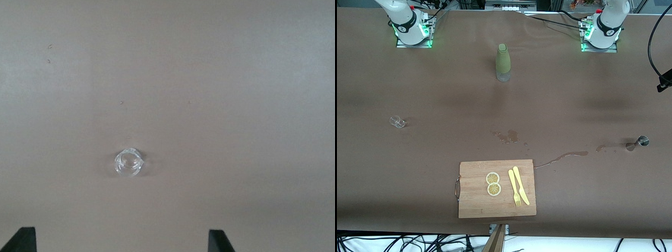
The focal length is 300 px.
Operator: What's the as-the-crow-flies distance from pixel (286, 139) to pixel (24, 152), in cm?
Robot: 52.4 cm or so.
Operator: Roughly how far is pixel (284, 48) from pixel (314, 55) in the actual scene, in cm?
Robot: Just about 6.0 cm.
Operator: From the camera, how far is pixel (290, 133), in cm?
Robot: Roughly 59.2 cm from the viewpoint.
Operator: What depth would a depth sensor at the camera report for pixel (16, 7), in cm?
Robot: Close to 55.3 cm.
Operator: Check whether the distance from the camera to pixel (286, 139) exceeds 100 cm. (yes/no)
Robot: No
Operator: Given 20 cm, is pixel (24, 152) nearer the camera than that? (yes/no)
Robot: No
